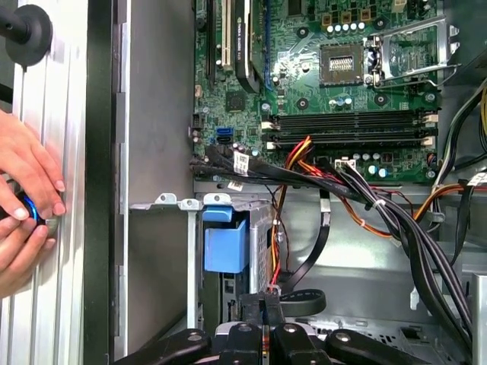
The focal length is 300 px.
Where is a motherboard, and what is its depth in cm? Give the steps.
Position in the image: (286, 72)
Endpoints: (195, 92), (438, 92)
Size in pixels = 438 - 195 = 243 px
Physical size ~ 24.2 cm
Distance = focal length * physical size / size in pixels = 300 * 24.2 / 243 = 29.9 cm
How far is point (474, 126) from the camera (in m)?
0.28
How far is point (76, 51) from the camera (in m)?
0.40
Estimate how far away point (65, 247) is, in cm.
40.1
